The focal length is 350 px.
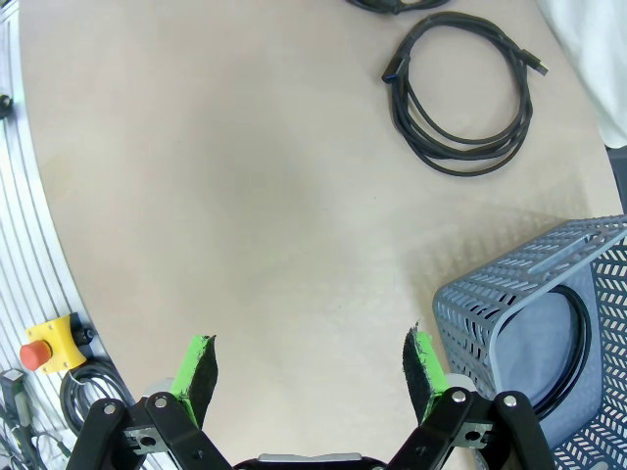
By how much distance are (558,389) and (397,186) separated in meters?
0.305

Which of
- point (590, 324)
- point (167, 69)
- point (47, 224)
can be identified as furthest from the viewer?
point (47, 224)

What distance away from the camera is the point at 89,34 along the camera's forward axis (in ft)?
0.917

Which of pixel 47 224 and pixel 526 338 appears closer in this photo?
pixel 526 338

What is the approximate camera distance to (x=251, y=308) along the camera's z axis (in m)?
0.304

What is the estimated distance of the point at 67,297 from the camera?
44.0 cm

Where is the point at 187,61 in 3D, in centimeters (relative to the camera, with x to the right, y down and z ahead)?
(-11.8, -17.0, 28.8)

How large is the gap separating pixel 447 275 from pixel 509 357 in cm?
11.9

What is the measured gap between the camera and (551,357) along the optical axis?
1.039 feet

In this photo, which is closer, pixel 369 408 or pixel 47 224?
pixel 369 408

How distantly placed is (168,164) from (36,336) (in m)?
0.345

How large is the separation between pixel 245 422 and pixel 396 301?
18.6cm

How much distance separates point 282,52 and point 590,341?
45.3 cm

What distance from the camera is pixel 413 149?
29.8 centimetres

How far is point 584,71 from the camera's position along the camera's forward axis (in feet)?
0.964

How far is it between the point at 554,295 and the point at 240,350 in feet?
1.062

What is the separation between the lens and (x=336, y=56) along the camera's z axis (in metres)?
0.294

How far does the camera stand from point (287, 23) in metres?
0.290

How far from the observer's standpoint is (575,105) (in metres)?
0.306

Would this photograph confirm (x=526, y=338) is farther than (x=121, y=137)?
Yes

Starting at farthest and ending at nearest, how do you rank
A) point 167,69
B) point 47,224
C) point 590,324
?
point 47,224, point 590,324, point 167,69

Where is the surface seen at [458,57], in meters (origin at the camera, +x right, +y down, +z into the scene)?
(0.145, -0.184, 0.299)

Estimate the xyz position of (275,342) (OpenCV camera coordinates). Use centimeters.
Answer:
(-3.4, 8.9, 30.6)
